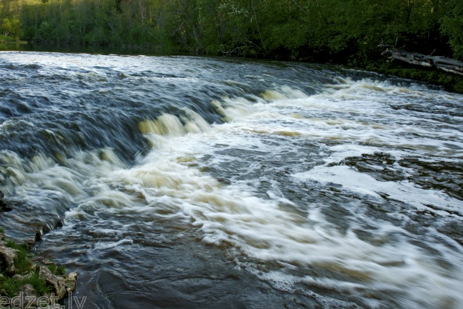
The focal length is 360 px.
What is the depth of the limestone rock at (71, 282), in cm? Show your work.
Edge pixels: (72, 272), (72, 292)
Physical span ≈ 17.5 cm
Span in pixels = 292 - 272 = 20 px
Distance from the camera = focal length * physical span / span in pixels = 360 * 17.5 / 20 = 315.0 cm
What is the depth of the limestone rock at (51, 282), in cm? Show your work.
Edge pixels: (39, 265), (65, 294)
Physical span ≈ 31.7 cm
Span in pixels = sqrt((65 - 39)^2 + (294 - 265)^2) = 39 px
Distance from the camera = focal length * physical span / span in pixels = 360 * 31.7 / 39 = 292.6 cm
